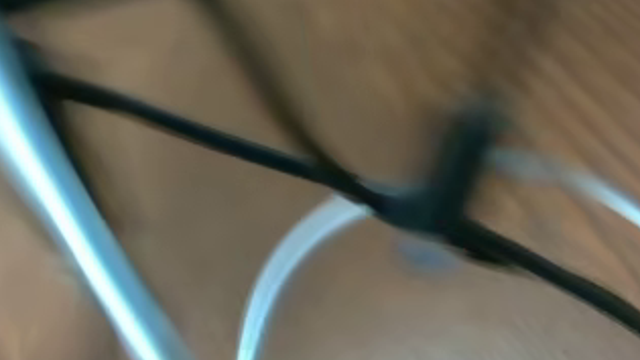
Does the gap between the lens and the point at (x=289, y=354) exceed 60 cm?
no
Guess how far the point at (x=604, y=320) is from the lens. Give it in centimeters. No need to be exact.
About 26 cm from the camera.
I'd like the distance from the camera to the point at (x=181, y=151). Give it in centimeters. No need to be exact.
Looks like 45 cm.
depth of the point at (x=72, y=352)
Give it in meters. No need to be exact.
I'd say 0.45 m.
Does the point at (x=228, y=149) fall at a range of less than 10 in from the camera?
no
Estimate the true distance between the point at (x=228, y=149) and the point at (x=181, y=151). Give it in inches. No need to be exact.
Estimated: 2 in.
